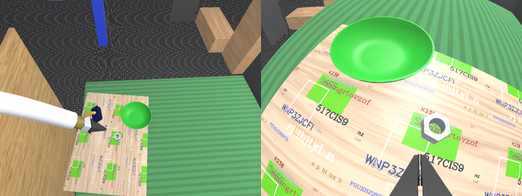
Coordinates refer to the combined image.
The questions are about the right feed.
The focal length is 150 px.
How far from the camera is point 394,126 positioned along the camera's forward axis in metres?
0.179

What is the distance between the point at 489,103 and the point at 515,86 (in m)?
0.104

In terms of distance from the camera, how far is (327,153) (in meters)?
0.158

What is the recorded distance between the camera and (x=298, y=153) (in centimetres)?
15.5

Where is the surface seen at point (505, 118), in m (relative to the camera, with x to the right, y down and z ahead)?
(0.186, 0.033, 0.185)

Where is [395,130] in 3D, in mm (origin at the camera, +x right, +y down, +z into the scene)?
(5, 40, 176)

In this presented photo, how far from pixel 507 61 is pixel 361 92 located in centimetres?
33.4

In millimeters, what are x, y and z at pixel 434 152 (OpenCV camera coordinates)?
(50, 66, 161)

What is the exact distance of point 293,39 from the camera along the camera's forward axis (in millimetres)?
277

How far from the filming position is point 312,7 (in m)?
1.709

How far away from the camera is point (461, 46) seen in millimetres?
273

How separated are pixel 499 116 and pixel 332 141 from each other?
24.7 centimetres

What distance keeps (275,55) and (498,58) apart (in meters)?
0.514

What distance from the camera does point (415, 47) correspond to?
237 mm

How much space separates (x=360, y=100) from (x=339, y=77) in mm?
56

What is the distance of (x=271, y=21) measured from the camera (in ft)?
4.639

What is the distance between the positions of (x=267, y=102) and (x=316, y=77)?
0.344 ft

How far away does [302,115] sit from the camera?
0.183 metres
